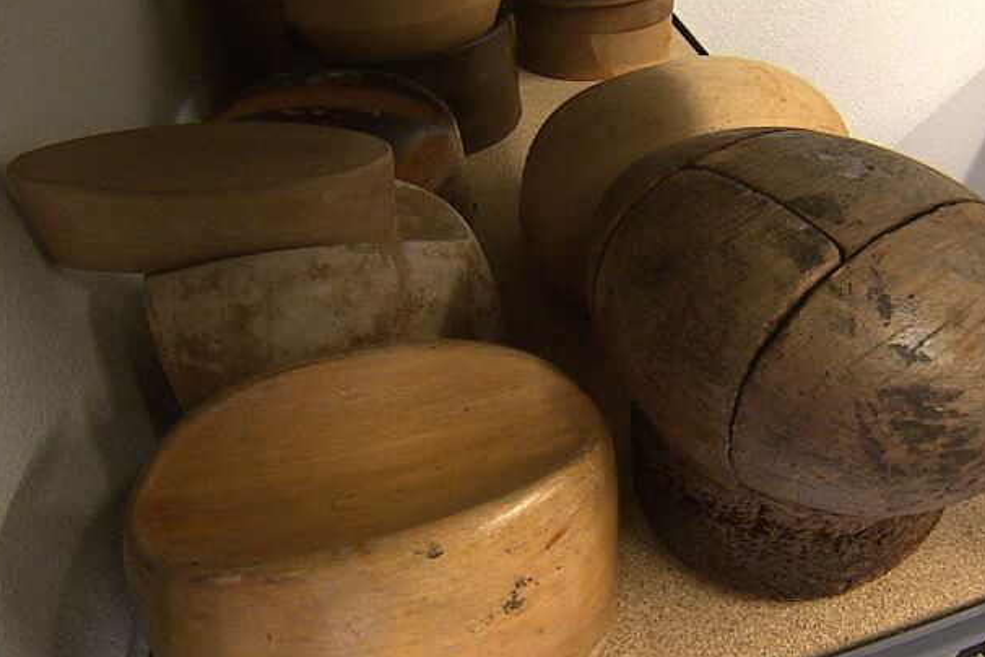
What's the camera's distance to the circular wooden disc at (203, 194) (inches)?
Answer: about 23.7 inches
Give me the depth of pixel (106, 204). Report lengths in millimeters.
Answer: about 587 millimeters
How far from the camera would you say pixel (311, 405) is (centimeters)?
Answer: about 55.8 centimeters
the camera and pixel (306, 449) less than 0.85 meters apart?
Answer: yes
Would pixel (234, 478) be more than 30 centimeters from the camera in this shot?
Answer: yes
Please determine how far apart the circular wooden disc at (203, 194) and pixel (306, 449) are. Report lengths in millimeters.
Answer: about 168 millimeters
